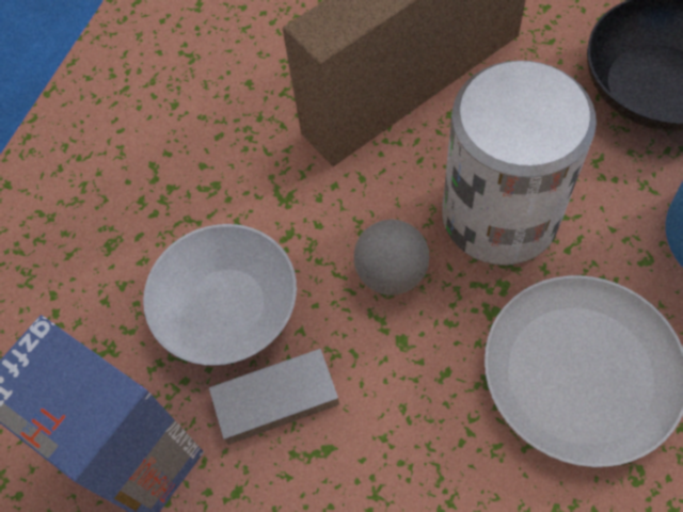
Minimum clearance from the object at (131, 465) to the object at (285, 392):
1.4 cm
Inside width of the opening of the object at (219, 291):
8.8 cm
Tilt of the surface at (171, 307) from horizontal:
38 deg
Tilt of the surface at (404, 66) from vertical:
0 deg
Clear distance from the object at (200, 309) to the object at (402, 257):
3.6 cm
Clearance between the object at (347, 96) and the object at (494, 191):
6.1 cm
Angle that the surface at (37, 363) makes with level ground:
0 deg
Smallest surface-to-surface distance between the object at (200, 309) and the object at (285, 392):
1.0 cm
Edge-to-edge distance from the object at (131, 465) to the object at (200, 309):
3.2 cm
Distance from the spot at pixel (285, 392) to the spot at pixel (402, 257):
10.1 cm
